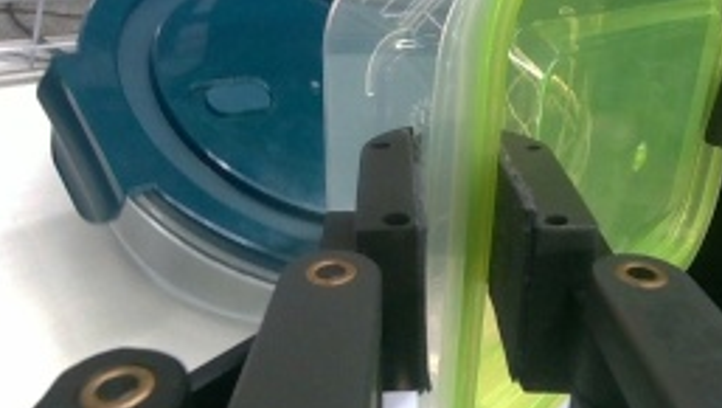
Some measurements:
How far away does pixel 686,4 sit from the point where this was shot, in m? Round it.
0.18 m
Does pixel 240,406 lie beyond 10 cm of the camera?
no
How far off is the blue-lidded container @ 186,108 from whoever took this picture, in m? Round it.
0.19 m
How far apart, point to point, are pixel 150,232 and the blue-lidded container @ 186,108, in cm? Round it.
4 cm
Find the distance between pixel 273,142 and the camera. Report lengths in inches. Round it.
8 in
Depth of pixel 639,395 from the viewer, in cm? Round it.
6 cm
